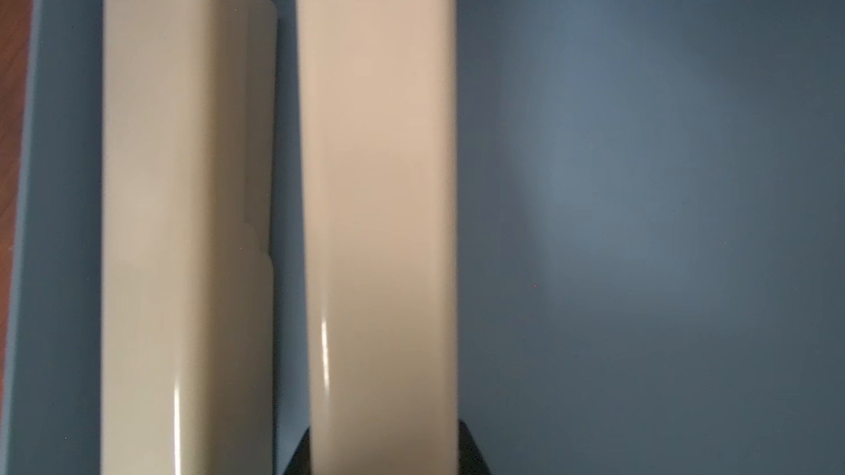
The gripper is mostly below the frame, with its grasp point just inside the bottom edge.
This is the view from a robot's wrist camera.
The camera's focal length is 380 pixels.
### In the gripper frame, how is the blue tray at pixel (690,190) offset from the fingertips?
Right: 7.0 cm, up: 5.5 cm, forward: 2.4 cm.

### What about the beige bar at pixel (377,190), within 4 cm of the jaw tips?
No.

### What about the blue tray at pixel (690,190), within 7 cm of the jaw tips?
No.

